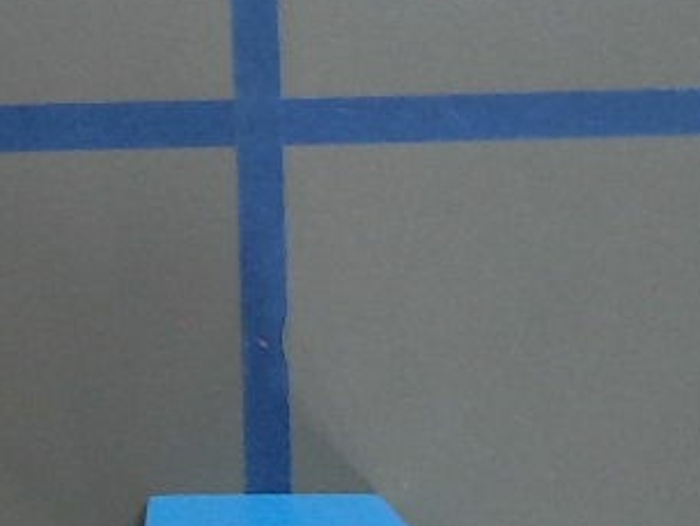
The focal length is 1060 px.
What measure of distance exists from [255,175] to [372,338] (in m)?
0.043

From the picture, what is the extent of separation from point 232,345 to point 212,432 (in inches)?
0.75

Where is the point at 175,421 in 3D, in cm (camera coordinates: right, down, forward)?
(-3.7, 3.4, 22.4)

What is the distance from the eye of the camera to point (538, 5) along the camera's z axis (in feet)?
0.770

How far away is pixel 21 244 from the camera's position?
21.9cm

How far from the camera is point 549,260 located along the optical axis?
0.236 m

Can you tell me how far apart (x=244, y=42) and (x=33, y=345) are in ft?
0.258

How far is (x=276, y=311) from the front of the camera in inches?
8.95

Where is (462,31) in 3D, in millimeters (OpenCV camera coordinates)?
(24, -50, 232)

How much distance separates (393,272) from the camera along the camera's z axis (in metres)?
0.231

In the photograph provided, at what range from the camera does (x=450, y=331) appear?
0.764 ft

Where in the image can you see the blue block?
(260, 515)

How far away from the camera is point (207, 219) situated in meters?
0.225

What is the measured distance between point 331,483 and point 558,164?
0.275 ft

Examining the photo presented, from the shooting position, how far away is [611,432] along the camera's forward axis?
23.8 centimetres
